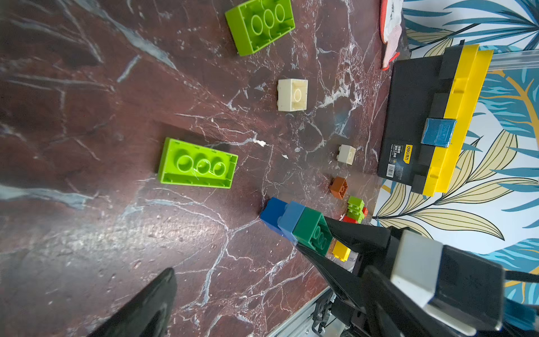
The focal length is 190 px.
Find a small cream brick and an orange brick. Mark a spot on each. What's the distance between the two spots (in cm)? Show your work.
Small cream brick: at (347, 154), depth ≈ 36.7 cm
Orange brick: at (339, 187), depth ≈ 37.3 cm
Gap across the image ≈ 6.2 cm
Depth gap = 37.3 - 36.7 = 0.6 cm
Total distance = √(gap across the image² + depth gap²) = √(6.2² + 0.6²) = 6.2 cm
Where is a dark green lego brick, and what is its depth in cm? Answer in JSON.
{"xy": [312, 236], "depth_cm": 19.4}
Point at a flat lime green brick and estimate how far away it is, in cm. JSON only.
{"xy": [198, 168], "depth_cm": 16.4}
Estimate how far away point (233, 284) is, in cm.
24.1
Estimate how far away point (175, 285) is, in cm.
9.5
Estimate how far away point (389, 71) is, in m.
0.501
